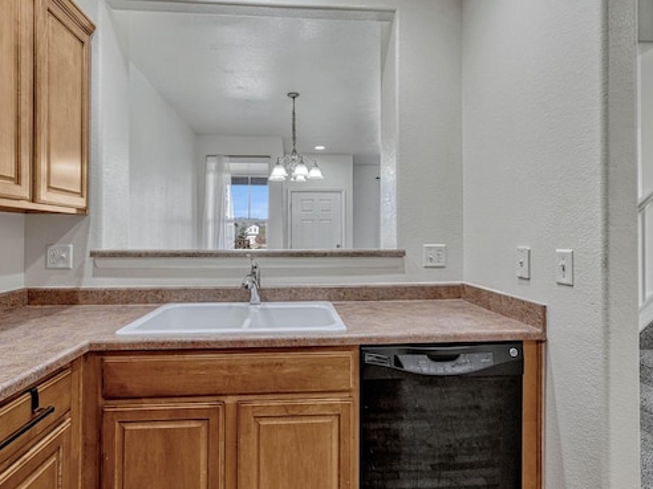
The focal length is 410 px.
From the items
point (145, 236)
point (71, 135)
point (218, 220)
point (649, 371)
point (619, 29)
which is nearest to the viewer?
point (619, 29)

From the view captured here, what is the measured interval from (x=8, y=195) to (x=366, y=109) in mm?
3687

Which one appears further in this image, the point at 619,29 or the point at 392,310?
the point at 392,310

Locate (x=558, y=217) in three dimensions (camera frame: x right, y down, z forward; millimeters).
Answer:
(735, -86, 1325)

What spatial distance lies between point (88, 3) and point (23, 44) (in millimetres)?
661

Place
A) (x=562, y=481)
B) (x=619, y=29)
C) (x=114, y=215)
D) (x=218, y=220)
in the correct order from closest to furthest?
(x=619, y=29), (x=562, y=481), (x=114, y=215), (x=218, y=220)

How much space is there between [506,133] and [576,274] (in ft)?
2.16

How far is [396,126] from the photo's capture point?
6.57ft

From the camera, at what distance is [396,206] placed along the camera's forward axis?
79.6 inches

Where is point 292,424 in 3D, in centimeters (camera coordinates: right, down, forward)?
(-11, 58, 133)

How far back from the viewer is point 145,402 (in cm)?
129

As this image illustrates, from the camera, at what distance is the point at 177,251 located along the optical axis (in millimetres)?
1949

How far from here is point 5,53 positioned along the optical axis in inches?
49.5

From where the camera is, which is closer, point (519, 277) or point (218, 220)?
point (519, 277)

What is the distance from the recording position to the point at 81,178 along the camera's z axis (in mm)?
1762

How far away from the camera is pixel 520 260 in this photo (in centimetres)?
153

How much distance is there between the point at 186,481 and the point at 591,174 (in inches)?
60.0

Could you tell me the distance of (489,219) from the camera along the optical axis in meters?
1.79

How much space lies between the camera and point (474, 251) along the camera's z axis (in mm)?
1936

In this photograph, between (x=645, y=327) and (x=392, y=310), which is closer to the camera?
(x=392, y=310)

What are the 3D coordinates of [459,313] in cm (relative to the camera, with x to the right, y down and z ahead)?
(54, 28, 170)

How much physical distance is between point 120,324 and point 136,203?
1.95 m

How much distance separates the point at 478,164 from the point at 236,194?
4.36m
